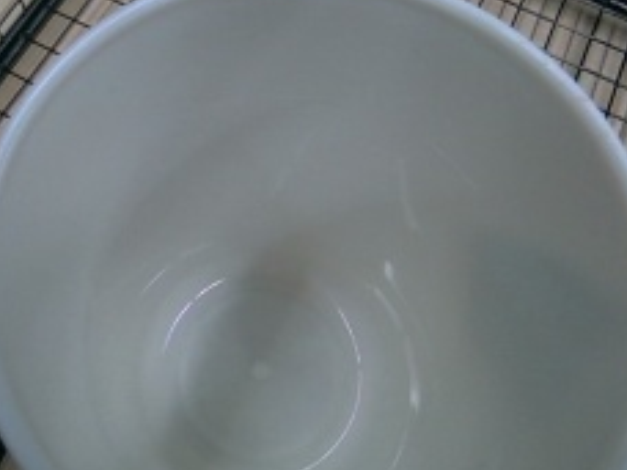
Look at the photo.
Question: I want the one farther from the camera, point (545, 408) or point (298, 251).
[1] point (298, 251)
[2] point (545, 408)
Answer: [1] point (298, 251)

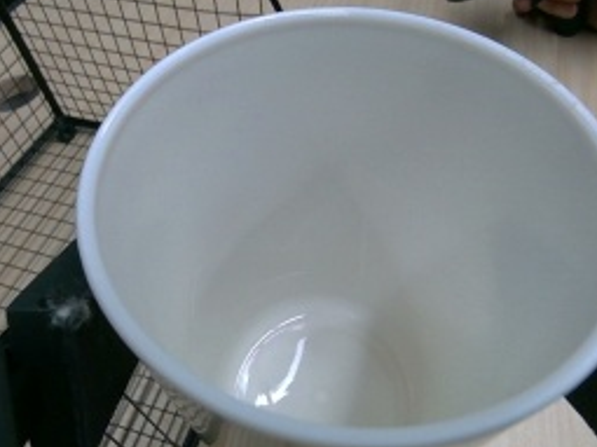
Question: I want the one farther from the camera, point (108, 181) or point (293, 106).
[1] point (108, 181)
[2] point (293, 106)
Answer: [2] point (293, 106)

